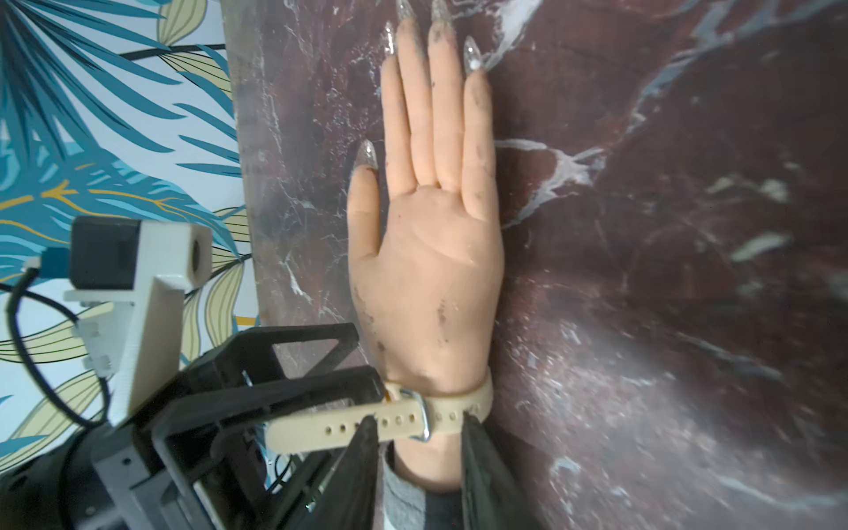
**Question:** Question for the scene: gripper goes 0.0074 m ahead in its facing direction — is the metal buckle at pixel (426, 419) still beyond it? Yes or no?
**Answer:** Yes

**Question:** How far do I need to slide sideways to line up with the metal buckle at pixel (426, 419)?
**Answer:** Right by 0.003 m

**Question:** left shift needed to align gripper with the watch at pixel (452, 406)? Yes or no?
**Answer:** No

